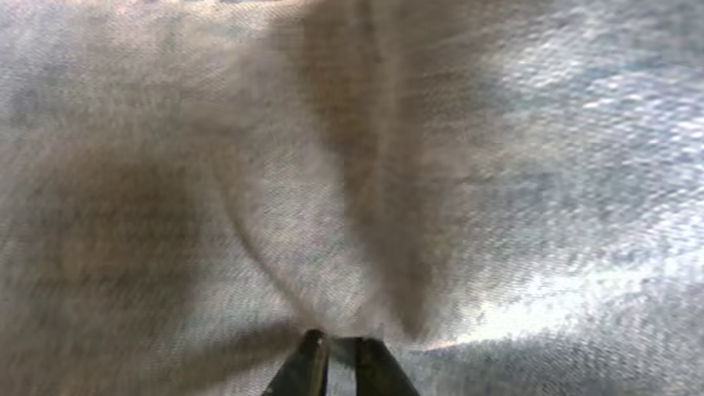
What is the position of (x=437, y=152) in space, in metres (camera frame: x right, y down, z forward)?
(0.024, -0.013, 0.113)

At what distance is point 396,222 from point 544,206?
41mm

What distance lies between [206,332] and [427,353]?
59mm

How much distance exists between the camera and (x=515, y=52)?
114mm

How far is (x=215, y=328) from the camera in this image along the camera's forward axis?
0.105 metres

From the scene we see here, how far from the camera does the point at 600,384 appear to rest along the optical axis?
0.369ft

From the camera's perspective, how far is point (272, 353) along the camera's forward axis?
10.4 cm

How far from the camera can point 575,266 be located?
11.2 centimetres

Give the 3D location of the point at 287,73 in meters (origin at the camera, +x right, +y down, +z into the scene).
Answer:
(-0.018, -0.035, 0.115)

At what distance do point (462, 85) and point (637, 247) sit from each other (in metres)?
0.067

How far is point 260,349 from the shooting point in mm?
104

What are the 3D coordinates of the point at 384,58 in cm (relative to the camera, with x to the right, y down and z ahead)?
(0.9, -3.9, 11.5)

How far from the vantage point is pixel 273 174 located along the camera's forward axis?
113mm

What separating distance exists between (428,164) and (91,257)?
93 millimetres

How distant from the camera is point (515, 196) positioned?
112 mm

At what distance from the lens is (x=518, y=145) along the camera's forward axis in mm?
114

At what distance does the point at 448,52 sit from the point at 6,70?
0.374 feet

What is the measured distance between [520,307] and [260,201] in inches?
3.05
